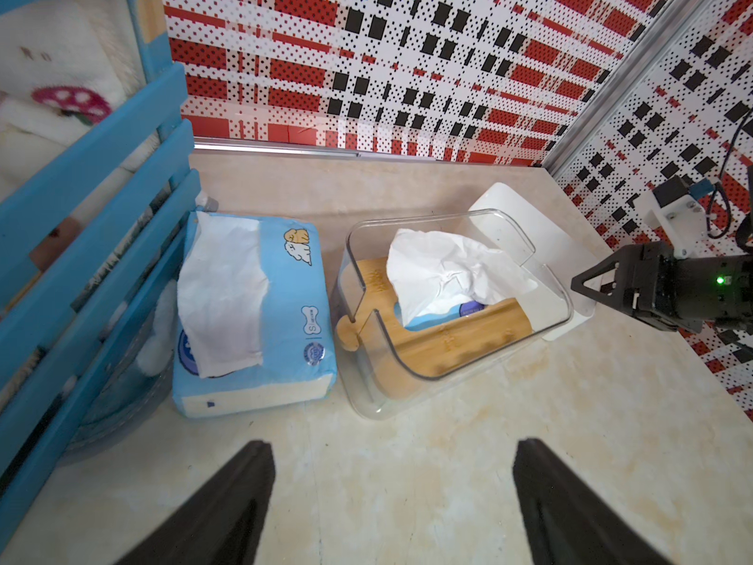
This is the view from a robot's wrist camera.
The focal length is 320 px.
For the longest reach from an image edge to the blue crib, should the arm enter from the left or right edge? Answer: right
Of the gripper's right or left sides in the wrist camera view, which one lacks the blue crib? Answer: right
